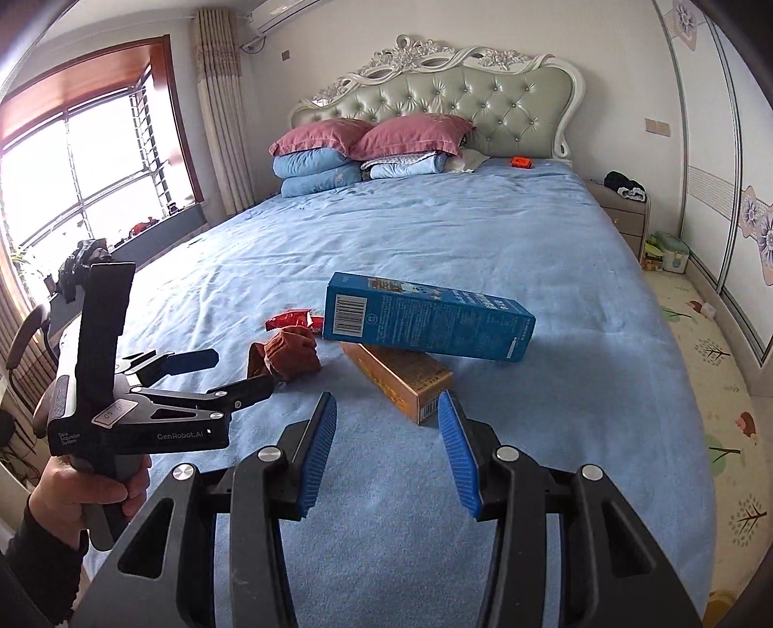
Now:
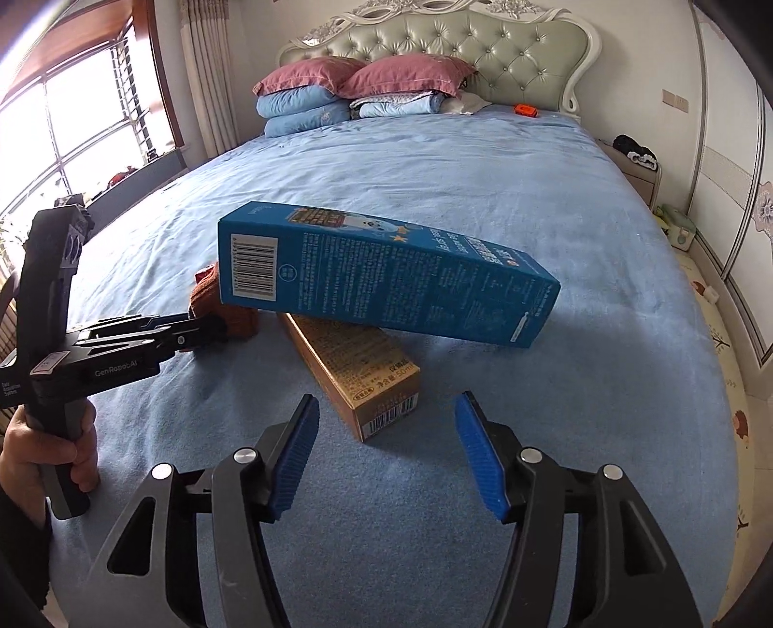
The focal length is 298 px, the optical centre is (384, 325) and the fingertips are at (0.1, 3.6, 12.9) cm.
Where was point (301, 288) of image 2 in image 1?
[379, 328]
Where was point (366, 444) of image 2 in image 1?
[421, 425]
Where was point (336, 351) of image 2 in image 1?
[399, 366]
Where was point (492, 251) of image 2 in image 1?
[491, 302]
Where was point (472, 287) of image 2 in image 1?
[480, 324]
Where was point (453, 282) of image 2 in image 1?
[468, 322]
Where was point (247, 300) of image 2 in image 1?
[342, 337]
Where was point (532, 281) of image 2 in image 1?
[516, 317]
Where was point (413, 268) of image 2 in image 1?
[445, 315]
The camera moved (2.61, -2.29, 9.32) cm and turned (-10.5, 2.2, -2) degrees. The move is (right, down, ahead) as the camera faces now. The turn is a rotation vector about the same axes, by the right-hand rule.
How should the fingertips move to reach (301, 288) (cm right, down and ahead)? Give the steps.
Match in image 1: (379, 328)
Lens distortion: small
Without the rotation = (379, 328) rotated by (10.5, -2.2, 2) degrees = (368, 272)
Disparity in x = 368 - 301 = 67 px
Pixels from centre = 368 - 384 = -16 px
Depth = (focal length * move right - pixels from centre * move ahead) / disparity = (298 * 2.61 - (-16) * 9.32) / 67 = (777.78 - (-149.12)) / 67 = 926.9 / 67 = 13.8 cm
Right of the camera ~ -4.0 cm
Down from the camera ~ -1.8 cm
From the fingertips = (right, down, depth) - fingertips = (-4.0, -1.8, 13.8) - (0.1, 3.6, 12.9) = (-4.1, -5.4, 0.9) cm
If I closed now, would that point be between the fingertips? no
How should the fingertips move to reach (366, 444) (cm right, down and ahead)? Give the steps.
Match in image 1: (421, 425)
Lens distortion: small
Without the rotation = (421, 425) rotated by (10.5, -2.2, 2) degrees = (406, 368)
Disparity in y = 368 - 444 = -76 px
Pixels from centre = 368 - 325 = 43 px
Depth = (focal length * move down - pixels from centre * move ahead) / disparity = (298 * (-2.29) - 43 * 9.32) / (-76) = (-682.42 - 400.76) / (-76) = -1083.18 / (-76) = 14.3 cm
Right of the camera ~ -0.9 cm
Down from the camera ~ 6.0 cm
From the fingertips = (right, down, depth) - fingertips = (-0.9, 6.0, 14.3) - (0.1, 3.6, 12.9) = (-1.0, 2.4, 1.4) cm
If I closed now, would that point be between the fingertips? no
